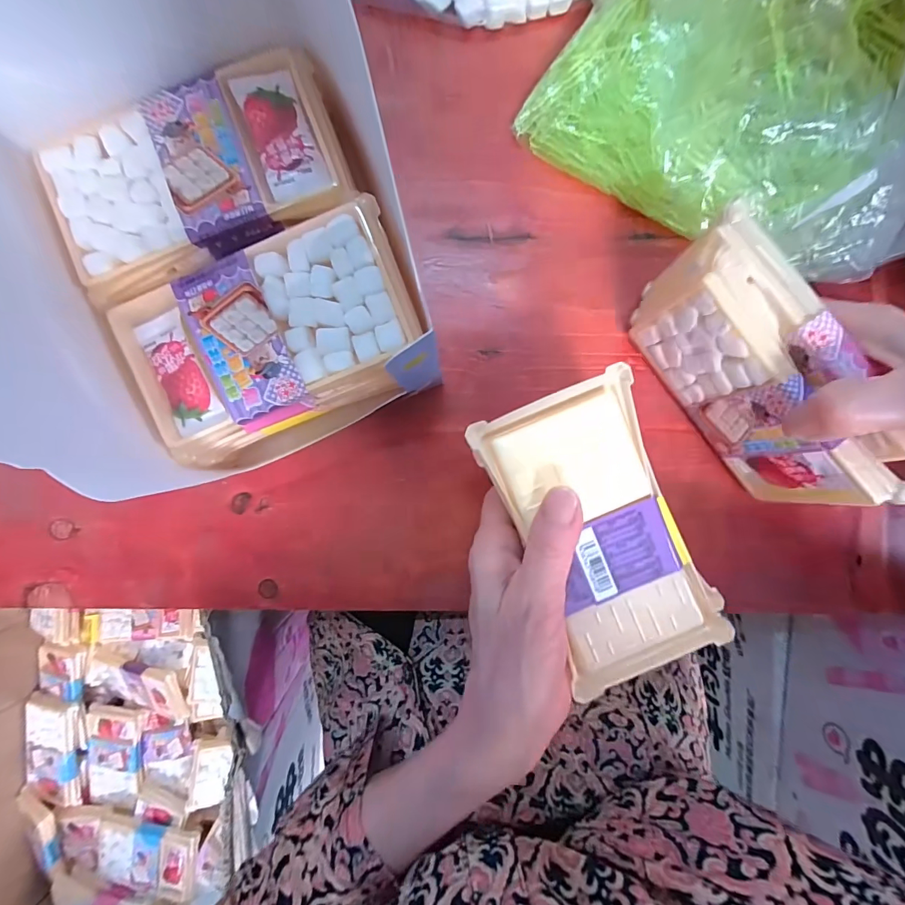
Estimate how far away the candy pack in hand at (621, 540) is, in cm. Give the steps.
Edge pixels: (544, 397), (658, 667)
Physical size: about 14.0 cm
Apparent size = sqrt((658 - 544)^2 + (667 - 397)^2) = 293 px
Focal length: about 420 px
Distance from the camera = focal length * physical size / apparent size = 420 * 14.0 / 293 = 20.1 cm
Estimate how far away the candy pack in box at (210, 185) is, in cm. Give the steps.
Edge pixels: (60, 231), (327, 111)
Physical size: about 13.6 cm
Apparent size = sqrt((327 - 60)^2 + (231 - 111)^2) = 293 px
Distance from the camera = focal length * physical size / apparent size = 420 * 13.6 / 293 = 19.5 cm
